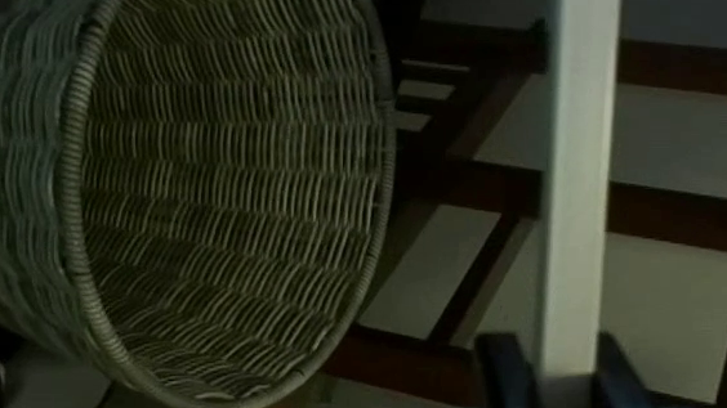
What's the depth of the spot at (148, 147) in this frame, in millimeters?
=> 697 millimeters
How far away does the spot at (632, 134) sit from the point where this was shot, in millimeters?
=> 1458 millimeters
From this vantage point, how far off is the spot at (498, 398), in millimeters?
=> 140 millimeters
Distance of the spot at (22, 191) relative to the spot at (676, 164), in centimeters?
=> 121.1 centimeters
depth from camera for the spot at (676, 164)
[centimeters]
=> 145.2 centimeters
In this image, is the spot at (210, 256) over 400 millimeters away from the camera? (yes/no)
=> Yes
